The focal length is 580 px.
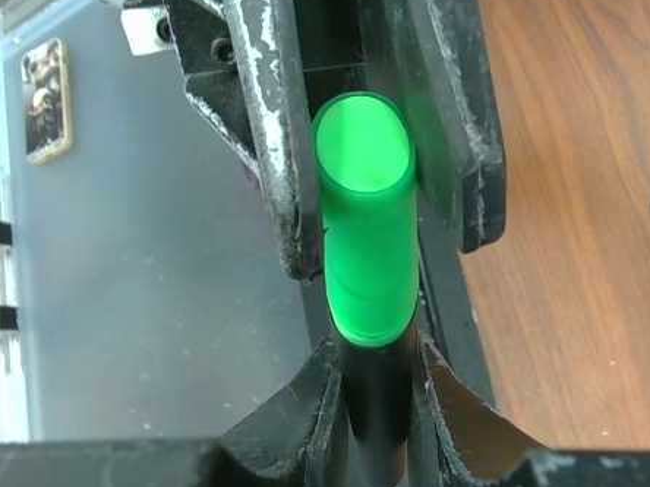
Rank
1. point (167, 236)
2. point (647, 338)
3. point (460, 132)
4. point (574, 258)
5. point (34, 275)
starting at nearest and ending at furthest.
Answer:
point (460, 132), point (647, 338), point (574, 258), point (167, 236), point (34, 275)

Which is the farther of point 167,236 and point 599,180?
point 167,236

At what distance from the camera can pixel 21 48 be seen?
0.82 meters

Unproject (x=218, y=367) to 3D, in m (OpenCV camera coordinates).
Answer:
(-0.099, 0.118, 0.552)

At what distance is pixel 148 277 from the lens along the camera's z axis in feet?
2.04

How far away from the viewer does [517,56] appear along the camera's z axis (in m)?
0.45

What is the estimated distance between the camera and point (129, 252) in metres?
0.64

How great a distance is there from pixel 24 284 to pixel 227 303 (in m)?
0.32

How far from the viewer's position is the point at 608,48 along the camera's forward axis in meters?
0.42

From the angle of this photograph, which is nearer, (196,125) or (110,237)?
(196,125)

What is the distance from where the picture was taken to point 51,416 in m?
0.67

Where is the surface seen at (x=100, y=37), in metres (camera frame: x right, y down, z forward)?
(-0.268, -0.248, 0.731)

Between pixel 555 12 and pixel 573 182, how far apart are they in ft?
0.46

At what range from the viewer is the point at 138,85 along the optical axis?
680 mm

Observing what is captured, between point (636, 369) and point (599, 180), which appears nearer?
point (636, 369)

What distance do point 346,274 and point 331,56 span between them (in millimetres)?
60

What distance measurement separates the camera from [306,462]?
0.07 m

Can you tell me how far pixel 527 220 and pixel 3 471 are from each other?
0.43 metres

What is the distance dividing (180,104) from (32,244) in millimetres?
268

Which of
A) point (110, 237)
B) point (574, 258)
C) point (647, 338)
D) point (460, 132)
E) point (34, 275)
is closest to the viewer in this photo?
point (460, 132)

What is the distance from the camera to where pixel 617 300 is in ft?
1.26

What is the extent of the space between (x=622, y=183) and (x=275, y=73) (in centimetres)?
39.5

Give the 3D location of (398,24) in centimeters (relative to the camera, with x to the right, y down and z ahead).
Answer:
(1.0, -3.0, 7.8)
